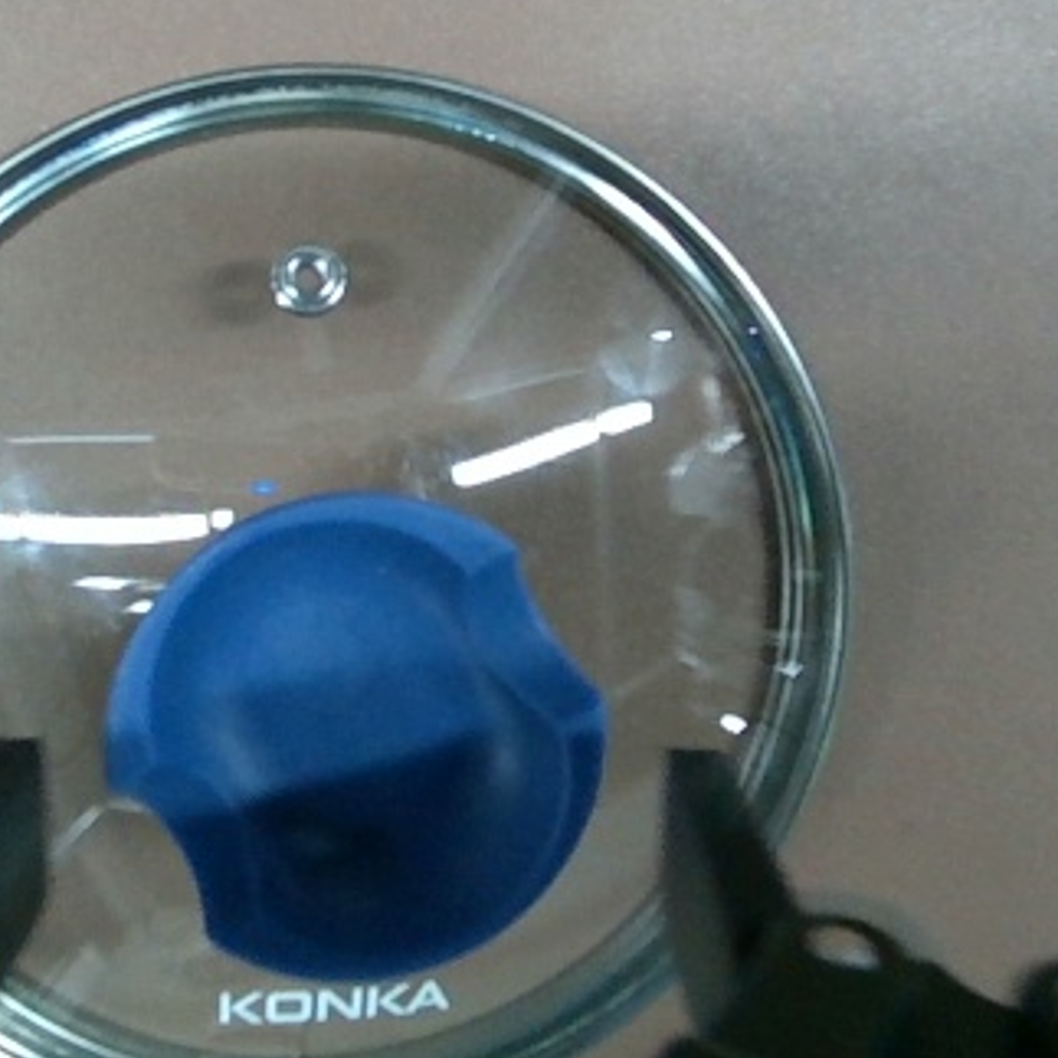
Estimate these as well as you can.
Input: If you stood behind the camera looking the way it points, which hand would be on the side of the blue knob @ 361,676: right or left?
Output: left
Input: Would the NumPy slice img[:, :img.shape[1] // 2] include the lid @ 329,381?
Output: yes
